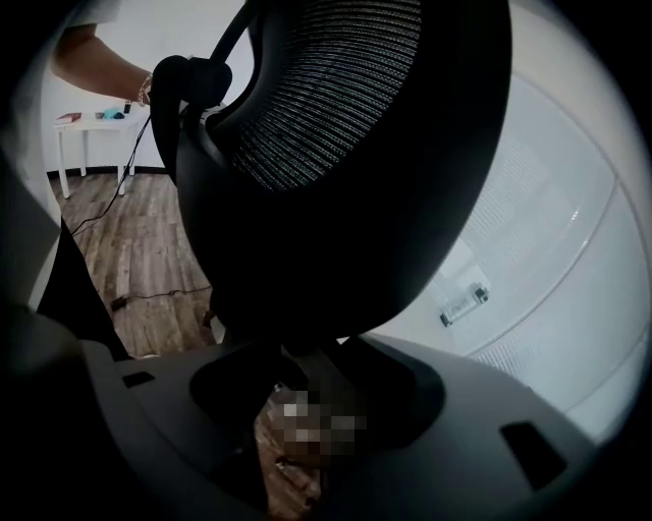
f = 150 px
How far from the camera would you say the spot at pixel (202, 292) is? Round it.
94 cm

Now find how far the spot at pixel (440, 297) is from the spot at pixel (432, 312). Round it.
9 cm

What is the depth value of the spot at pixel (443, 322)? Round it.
63 cm

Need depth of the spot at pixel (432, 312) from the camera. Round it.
66 cm

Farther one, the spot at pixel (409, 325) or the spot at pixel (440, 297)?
the spot at pixel (440, 297)

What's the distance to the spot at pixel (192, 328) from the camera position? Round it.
74 cm

